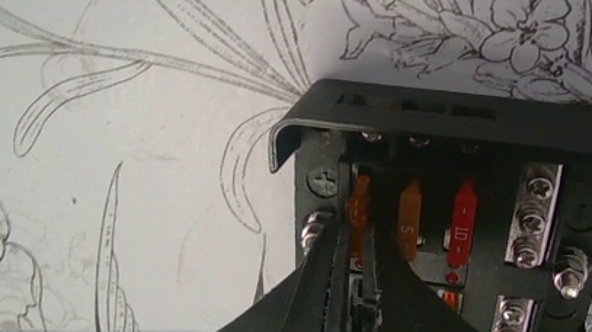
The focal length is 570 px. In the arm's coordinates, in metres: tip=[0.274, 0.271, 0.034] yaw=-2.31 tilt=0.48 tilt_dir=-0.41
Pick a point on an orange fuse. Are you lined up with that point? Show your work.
Orange fuse: at (410, 200)
Spot straight below the gripper: (360, 186)
Offset right in the image: about 0.018 m
Offset up in the image: about 0.012 m (as if seen from straight overhead; perspective puts the point's pixel below the landing spot)
Image right, in the arm's axes = (cos(yaw), sin(yaw)) = (cos(-2.31), sin(-2.31)) = (-0.674, -0.739)
Image up, in the arm's axes = (-sin(yaw), cos(yaw)) = (0.739, -0.674)
Move = offset right * image right + offset up * image up = 0.018 * (-0.674, -0.739) + 0.012 * (0.739, -0.674) = (-0.003, -0.021) m
New position = tip + move = (0.274, 0.271) + (-0.003, -0.021) = (0.271, 0.250) m
Distance to move = sqrt((-0.003)^2 + (-0.021)^2) = 0.021 m
Lined up (within 0.02 m)? 0.021 >= 0.02, so no
